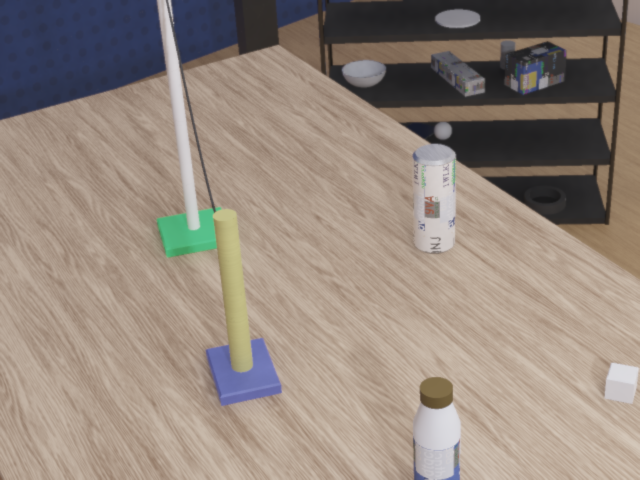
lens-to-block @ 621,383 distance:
1.21 metres
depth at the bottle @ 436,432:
1.04 metres
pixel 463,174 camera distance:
1.65 metres
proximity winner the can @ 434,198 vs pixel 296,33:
The can @ 434,198
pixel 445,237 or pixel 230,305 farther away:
Pixel 445,237
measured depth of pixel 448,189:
1.43 metres
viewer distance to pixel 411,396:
1.25 metres
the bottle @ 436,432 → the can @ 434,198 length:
0.45 metres
